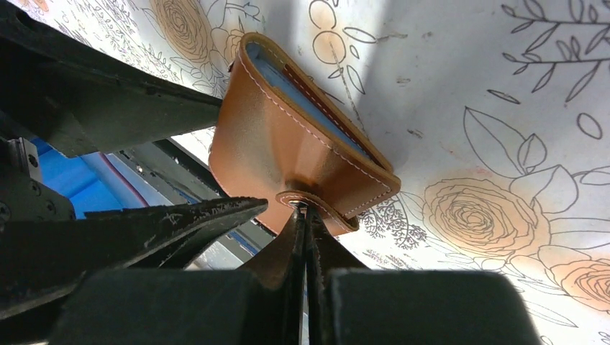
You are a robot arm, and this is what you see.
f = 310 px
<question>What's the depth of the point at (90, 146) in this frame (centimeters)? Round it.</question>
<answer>14 cm</answer>
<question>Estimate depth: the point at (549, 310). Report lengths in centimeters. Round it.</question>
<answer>12 cm</answer>
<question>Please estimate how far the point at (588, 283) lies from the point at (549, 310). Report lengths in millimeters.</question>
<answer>25 mm</answer>
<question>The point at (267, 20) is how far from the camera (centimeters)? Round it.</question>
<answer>11 cm</answer>
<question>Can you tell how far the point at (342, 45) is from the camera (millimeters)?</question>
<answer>96 mm</answer>
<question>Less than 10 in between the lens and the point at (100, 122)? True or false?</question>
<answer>True</answer>
